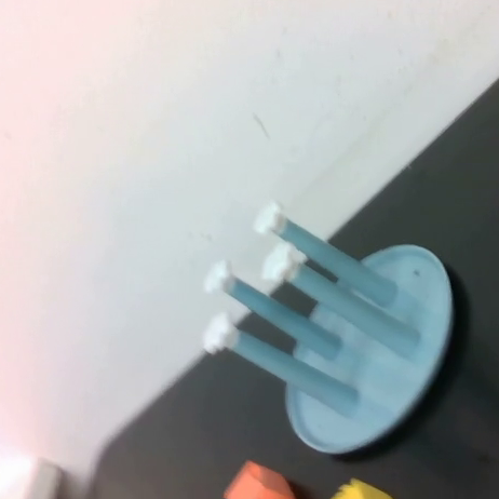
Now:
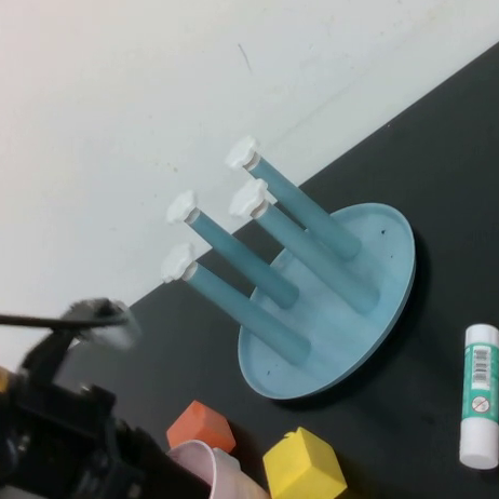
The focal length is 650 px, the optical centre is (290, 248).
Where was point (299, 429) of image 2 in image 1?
[353, 480]
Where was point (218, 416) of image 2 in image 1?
[275, 475]
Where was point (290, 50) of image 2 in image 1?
[302, 110]
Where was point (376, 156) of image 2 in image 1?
[400, 198]
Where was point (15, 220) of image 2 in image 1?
[63, 304]
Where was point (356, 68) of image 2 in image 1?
[369, 117]
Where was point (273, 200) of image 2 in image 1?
[303, 258]
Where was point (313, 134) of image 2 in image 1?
[336, 185]
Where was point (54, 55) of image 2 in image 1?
[84, 146]
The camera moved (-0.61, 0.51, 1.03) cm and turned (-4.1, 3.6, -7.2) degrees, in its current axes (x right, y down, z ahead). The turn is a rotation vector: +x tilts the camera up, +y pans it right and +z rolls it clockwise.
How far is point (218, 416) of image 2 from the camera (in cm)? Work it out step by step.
Same point in image 1: (275, 475)
Lens distortion: small
Corrected for the turn = (275, 475) rotated by (4.1, -3.6, 7.2) degrees = (210, 419)
Disparity in x = 210 - 218 = -8 px, too small to triangulate
Estimated depth ~ 43.7 cm
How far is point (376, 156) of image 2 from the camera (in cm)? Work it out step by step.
Same point in image 1: (400, 198)
Lens distortion: small
Corrected for the turn = (400, 198) rotated by (4.1, -3.6, 7.2) degrees = (367, 163)
Disparity in x = 367 - 376 = -9 px, too small to triangulate
Estimated depth ~ 51.4 cm
